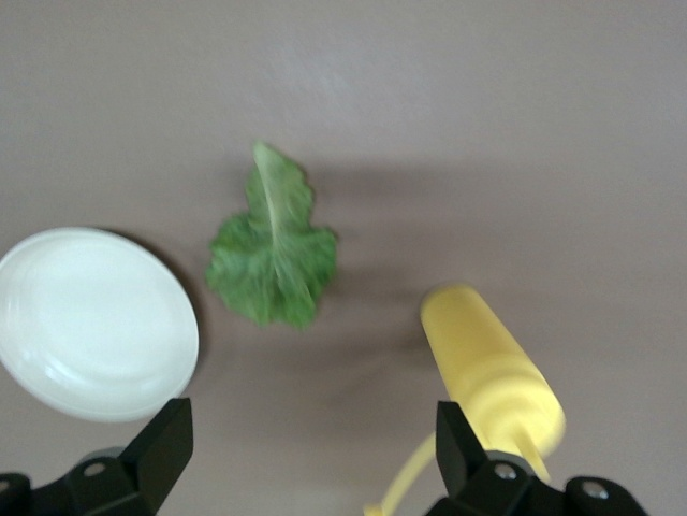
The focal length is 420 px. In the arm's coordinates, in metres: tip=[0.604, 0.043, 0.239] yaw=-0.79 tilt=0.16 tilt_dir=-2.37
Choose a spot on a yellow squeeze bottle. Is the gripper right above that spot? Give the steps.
Yellow squeeze bottle: at (491, 371)
Spot straight below the gripper: (332, 254)
Gap right in the image ≈ 0.106 m
Gap up in the image ≈ -0.043 m
Image right, in the arm's axes = (cos(yaw), sin(yaw)) = (cos(-0.79), sin(-0.79)) = (0.704, -0.710)
Image up, in the arm's axes = (-sin(yaw), cos(yaw)) = (0.710, 0.704)
Move = gap right × image right + gap up × image up = 0.106 × (0.704, -0.710) + (-0.043) × (0.710, 0.704) = (0.044, -0.106) m
Goal = tip + move = (0.604, 0.043) + (0.044, -0.106) = (0.648, -0.063) m
Length of the move = √(0.044² + (-0.106)²) = 0.115 m
Lined up (within 0.02 m)? 0.115 ≥ 0.02, so no
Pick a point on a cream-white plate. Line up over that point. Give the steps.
Cream-white plate: at (91, 319)
Spot straight below the gripper: (332, 254)
Gap right in the image ≈ -0.243 m
Gap up in the image ≈ -0.065 m
Image right, in the arm's axes = (cos(yaw), sin(yaw)) = (cos(-0.79), sin(-0.79)) = (0.704, -0.710)
Image up, in the arm's axes = (-sin(yaw), cos(yaw)) = (0.710, 0.704)
Move = gap right × image right + gap up × image up = -0.243 × (0.704, -0.710) + (-0.065) × (0.710, 0.704) = (-0.217, 0.127) m
Goal = tip + move = (0.604, 0.043) + (-0.217, 0.127) = (0.387, 0.170) m
Length of the move = √((-0.217)² + 0.127²) = 0.251 m
Lined up already (within 0.02 m)? 0.251 ≥ 0.02, so no
